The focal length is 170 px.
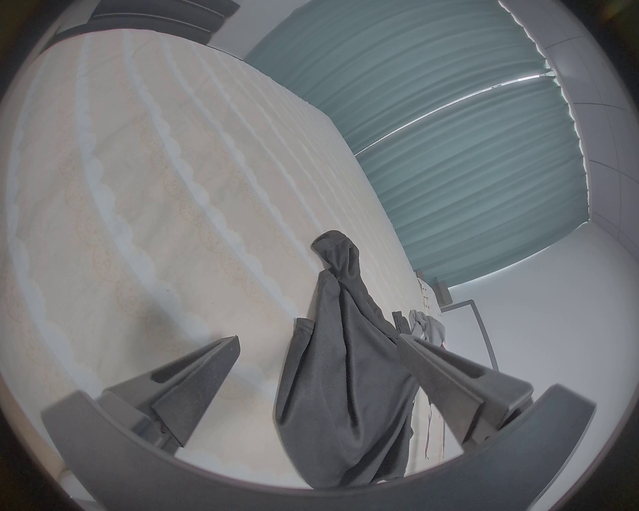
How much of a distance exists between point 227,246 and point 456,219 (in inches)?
71.90

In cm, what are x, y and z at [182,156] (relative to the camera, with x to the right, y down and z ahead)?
(-13.1, -9.5, 12.4)

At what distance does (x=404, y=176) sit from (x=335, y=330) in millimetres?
1538

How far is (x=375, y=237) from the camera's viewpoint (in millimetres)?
592

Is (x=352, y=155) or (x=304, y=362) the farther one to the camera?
(x=352, y=155)

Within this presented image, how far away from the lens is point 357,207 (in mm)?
535

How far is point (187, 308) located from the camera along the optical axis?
98mm

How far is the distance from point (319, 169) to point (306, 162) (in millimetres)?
53

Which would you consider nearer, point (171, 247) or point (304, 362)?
point (171, 247)

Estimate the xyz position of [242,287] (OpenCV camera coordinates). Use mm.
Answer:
(-66, 28, 140)

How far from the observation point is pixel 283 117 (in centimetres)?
34.7

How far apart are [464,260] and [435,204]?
714 millimetres

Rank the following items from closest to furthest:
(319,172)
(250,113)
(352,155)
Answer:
(250,113), (319,172), (352,155)

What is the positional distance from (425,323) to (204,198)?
782mm

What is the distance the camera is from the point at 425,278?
173.2 cm

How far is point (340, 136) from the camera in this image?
1019 millimetres

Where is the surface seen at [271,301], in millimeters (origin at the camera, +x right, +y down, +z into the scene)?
(-46, 45, 159)

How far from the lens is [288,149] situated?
0.981 feet

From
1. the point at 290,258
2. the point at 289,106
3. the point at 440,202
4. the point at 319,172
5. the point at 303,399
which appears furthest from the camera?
the point at 440,202

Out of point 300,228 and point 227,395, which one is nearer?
point 227,395

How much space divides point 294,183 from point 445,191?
1.571 m

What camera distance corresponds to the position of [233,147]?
18.4 cm

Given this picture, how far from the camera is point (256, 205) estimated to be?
187 millimetres
